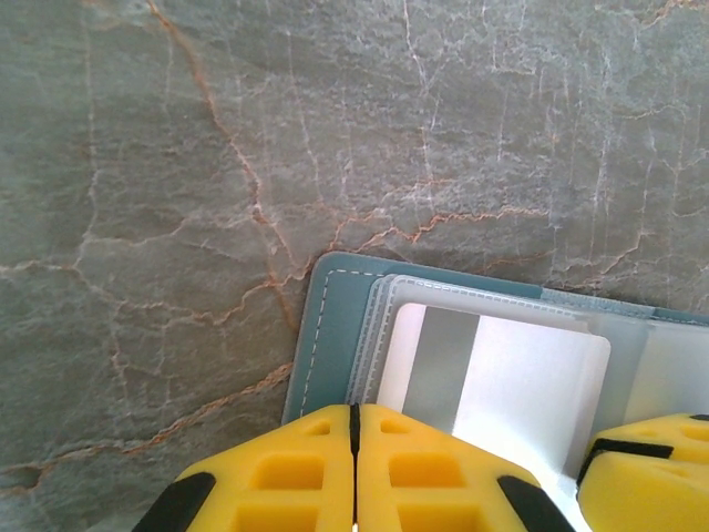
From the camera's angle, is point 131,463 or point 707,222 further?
point 707,222

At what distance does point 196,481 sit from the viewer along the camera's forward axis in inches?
2.44

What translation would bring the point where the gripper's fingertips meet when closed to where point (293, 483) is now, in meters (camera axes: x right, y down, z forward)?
(-0.011, 0.001, -0.021)

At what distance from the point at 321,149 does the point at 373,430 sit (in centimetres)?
5.3

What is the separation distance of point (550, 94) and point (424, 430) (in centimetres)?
8.4

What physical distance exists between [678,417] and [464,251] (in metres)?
0.08

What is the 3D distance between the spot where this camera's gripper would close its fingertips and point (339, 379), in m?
0.01

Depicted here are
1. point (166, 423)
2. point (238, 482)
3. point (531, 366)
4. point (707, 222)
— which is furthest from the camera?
point (707, 222)

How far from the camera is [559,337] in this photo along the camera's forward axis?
0.358 ft

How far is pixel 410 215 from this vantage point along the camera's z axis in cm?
9.6

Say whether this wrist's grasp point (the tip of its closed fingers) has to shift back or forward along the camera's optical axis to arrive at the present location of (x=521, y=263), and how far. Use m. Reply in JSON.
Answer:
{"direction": "forward", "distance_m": 0.020}

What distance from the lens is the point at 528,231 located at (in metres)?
0.11

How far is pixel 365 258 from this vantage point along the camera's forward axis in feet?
0.30

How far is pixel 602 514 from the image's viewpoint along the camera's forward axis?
0.09 meters

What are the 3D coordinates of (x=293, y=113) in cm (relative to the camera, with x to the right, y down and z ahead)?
(-1.0, -2.8, 8.1)

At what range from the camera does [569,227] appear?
0.387 feet

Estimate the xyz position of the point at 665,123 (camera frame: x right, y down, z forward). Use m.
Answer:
(0.092, -0.042, 0.126)

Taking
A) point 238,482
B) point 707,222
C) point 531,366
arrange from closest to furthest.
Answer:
point 238,482
point 531,366
point 707,222

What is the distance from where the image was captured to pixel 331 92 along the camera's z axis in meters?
0.08

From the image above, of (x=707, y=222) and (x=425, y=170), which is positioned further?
(x=707, y=222)

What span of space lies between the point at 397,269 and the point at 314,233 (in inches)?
0.82

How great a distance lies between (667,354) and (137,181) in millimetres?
141

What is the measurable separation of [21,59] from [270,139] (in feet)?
0.12

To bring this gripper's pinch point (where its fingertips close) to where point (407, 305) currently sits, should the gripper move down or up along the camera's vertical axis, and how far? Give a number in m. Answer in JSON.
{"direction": "up", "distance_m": 0.026}

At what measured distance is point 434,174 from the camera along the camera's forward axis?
0.10 metres

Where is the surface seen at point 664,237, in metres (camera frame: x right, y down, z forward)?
(0.100, -0.009, 0.137)
